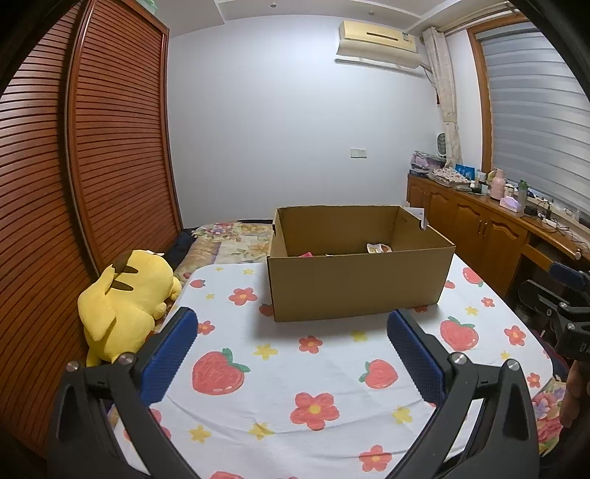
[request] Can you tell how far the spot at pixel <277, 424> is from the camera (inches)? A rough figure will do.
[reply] 8
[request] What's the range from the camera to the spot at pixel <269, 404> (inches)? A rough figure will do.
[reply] 9
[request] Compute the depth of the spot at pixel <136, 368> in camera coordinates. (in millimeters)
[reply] 56
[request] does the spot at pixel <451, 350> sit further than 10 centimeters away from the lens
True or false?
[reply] true
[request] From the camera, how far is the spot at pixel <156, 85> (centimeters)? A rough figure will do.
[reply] 82
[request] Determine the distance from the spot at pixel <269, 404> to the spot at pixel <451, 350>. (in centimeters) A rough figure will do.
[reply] 27
